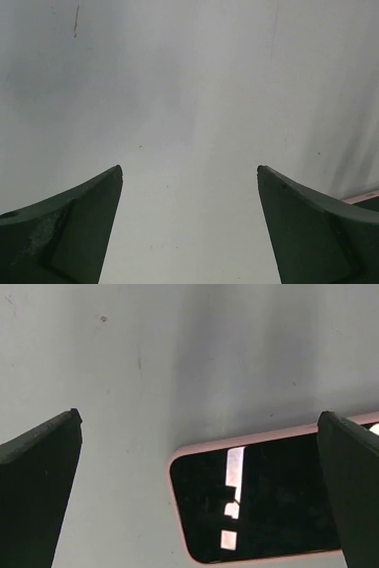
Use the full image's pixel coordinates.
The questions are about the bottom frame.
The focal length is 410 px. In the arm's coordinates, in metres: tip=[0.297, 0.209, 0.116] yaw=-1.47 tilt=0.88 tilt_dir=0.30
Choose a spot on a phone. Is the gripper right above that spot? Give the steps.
Phone: at (271, 499)
Where the gripper would land: (242, 398)
Gap right in the image ≈ 0.017 m
Gap up in the image ≈ -0.060 m
Image right, in the arm's axes = (cos(yaw), sin(yaw)) = (cos(-1.47), sin(-1.47)) = (0.101, -0.995)
Image up, in the arm's axes = (-sin(yaw), cos(yaw)) = (0.995, 0.101)
Move = gap right * image right + gap up * image up = 0.017 * (0.101, -0.995) + (-0.060) * (0.995, 0.101) = (-0.058, -0.023) m
New position = tip + move = (0.297, 0.209) + (-0.058, -0.023) = (0.239, 0.186) m
Distance to move = sqrt((-0.058)^2 + (-0.023)^2) = 0.062 m
Lined up (within 0.02 m)? 0.062 >= 0.02, so no
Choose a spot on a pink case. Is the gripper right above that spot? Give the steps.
Pink case: at (174, 482)
Where the gripper would land: (242, 398)
Gap right in the image ≈ -0.041 m
Gap up in the image ≈ -0.052 m
Image right, in the arm's axes = (cos(yaw), sin(yaw)) = (cos(-1.47), sin(-1.47)) = (0.101, -0.995)
Image up, in the arm's axes = (-sin(yaw), cos(yaw)) = (0.995, 0.101)
Move = gap right * image right + gap up * image up = -0.041 * (0.101, -0.995) + (-0.052) * (0.995, 0.101) = (-0.056, 0.036) m
New position = tip + move = (0.297, 0.209) + (-0.056, 0.036) = (0.241, 0.245) m
Distance to move = sqrt((-0.056)^2 + 0.036^2) = 0.067 m
Lined up (within 0.02 m)? 0.067 >= 0.02, so no
